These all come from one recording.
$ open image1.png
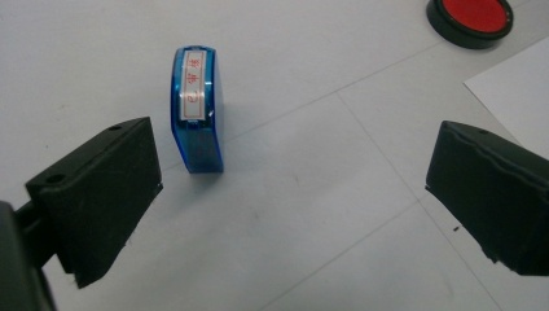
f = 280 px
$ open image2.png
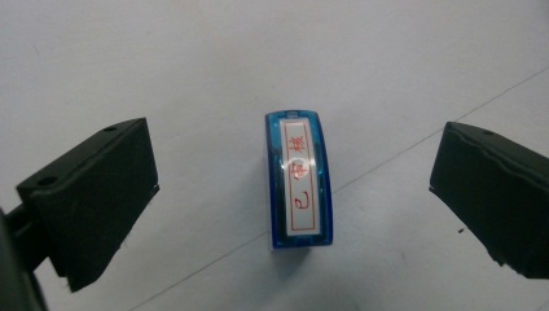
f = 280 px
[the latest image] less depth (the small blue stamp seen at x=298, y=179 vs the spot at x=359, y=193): The small blue stamp seen at x=298, y=179.
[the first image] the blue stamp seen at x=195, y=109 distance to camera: 12.0 cm.
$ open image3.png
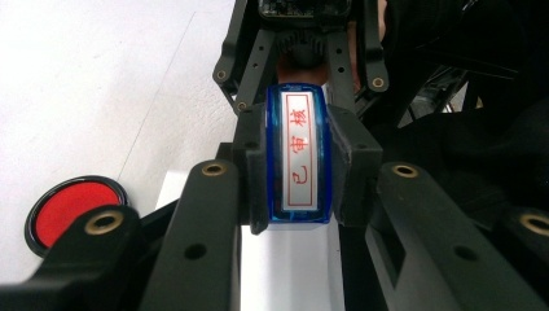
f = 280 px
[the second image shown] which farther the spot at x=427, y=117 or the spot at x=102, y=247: The spot at x=427, y=117.
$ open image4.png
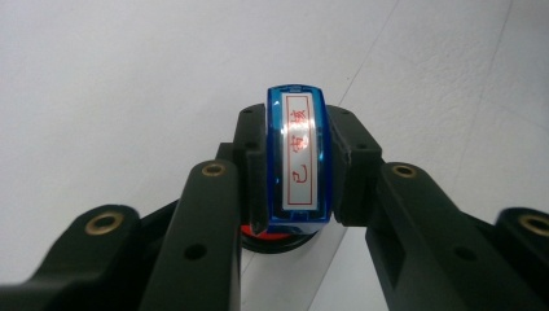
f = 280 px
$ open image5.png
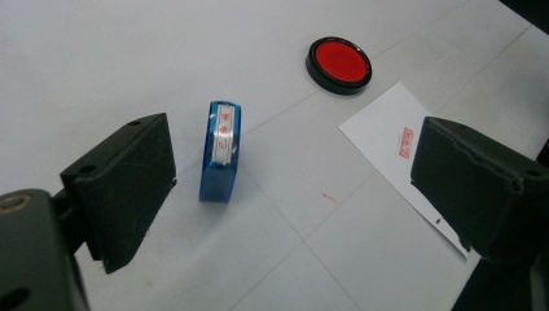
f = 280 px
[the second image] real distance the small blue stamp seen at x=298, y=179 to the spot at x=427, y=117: 11.0 cm.
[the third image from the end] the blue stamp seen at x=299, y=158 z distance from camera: 10.0 cm.
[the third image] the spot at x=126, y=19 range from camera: 38.6 cm.
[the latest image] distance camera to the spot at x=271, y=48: 28.2 cm.
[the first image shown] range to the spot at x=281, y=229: 15.6 cm.
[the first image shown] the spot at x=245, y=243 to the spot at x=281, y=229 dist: 2.1 cm.
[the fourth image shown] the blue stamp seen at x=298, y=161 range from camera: 9.9 cm.
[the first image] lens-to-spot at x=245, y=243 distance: 15.0 cm.
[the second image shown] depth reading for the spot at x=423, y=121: 15.5 cm.
